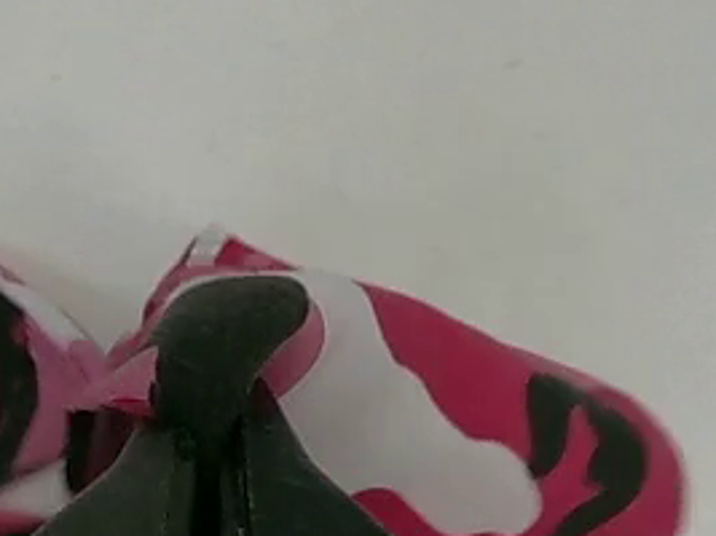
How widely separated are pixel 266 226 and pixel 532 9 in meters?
0.146

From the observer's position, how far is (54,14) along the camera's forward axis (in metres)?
0.491

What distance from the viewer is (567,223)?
0.440 m

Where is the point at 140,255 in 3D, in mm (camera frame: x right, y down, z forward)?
(-93, -5, 450)

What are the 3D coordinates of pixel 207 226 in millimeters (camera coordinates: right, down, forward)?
(-64, -17, 452)

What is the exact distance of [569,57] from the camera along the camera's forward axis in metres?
0.464

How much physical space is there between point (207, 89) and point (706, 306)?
0.722 ft

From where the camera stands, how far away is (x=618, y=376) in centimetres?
41.9

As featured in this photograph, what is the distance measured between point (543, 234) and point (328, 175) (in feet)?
0.293

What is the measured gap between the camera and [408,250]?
1.448 ft

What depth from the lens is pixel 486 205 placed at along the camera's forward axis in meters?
0.445

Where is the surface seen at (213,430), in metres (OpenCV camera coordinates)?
(-0.017, 0.019, 0.126)

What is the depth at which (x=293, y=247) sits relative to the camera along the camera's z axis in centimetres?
44.5

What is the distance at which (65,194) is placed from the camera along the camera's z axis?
18.18 inches

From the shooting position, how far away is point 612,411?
0.415 metres
